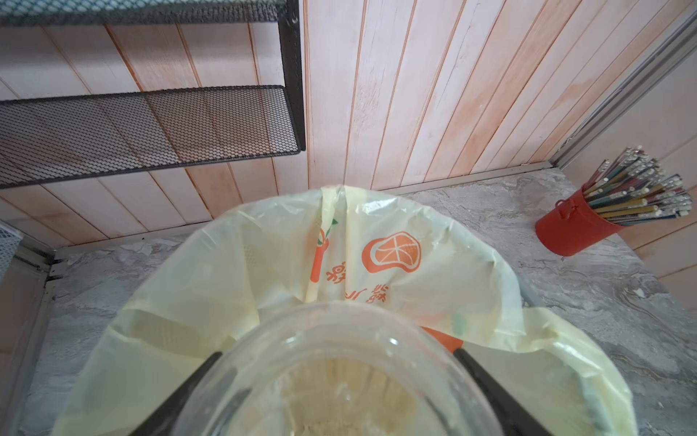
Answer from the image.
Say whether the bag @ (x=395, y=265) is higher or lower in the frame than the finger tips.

Higher.

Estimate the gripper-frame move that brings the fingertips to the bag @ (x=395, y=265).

0.048 m to the right; 0.043 m down; 0.118 m forward.

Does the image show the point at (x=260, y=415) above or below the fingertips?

Below.

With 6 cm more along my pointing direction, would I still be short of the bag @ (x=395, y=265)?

Yes.

